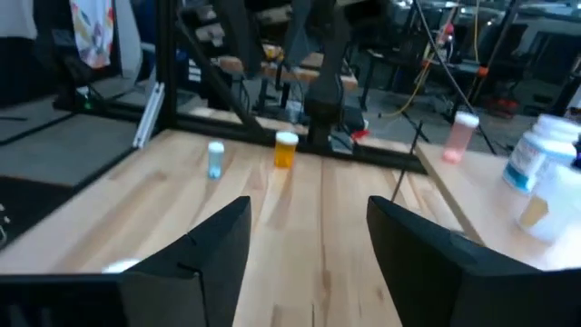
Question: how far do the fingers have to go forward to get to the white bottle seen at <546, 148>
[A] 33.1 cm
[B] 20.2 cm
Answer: [B]

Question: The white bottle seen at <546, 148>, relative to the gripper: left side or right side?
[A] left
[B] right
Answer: [B]

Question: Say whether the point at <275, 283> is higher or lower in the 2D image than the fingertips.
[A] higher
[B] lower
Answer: [B]

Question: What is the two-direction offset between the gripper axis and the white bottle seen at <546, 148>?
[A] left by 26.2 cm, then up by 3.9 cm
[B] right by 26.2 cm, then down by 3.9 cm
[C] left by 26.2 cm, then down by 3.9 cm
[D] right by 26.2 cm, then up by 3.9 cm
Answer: [B]

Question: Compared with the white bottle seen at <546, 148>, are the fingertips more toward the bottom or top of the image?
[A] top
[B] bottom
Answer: [B]

